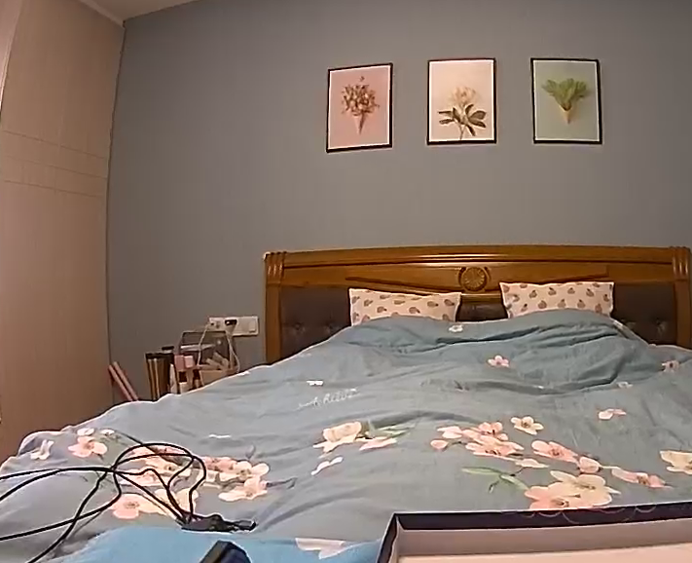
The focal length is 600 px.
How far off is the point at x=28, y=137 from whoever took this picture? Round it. 2.36 meters
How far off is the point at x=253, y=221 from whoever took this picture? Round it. 2.73 meters
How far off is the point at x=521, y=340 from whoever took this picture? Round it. 2.01 meters
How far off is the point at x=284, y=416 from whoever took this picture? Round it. 1.23 meters
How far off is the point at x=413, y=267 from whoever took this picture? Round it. 2.45 meters
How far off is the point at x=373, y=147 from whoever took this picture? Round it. 2.60 meters
